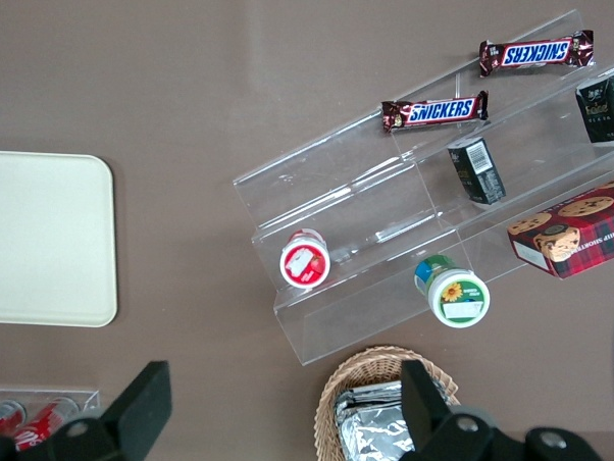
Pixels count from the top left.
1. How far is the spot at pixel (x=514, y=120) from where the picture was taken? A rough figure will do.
Estimated at 54 cm.
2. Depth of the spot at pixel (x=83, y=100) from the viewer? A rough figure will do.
Depth: 57 cm.
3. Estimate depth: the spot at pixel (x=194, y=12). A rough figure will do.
It's 54 cm away.
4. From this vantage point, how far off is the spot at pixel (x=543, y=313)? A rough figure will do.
It's roughly 59 cm from the lens.
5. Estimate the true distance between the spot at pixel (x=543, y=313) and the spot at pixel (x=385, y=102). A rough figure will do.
Roughly 39 cm.
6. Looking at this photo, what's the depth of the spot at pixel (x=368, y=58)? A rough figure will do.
Maybe 54 cm.
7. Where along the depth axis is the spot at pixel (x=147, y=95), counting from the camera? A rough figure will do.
Depth: 56 cm.
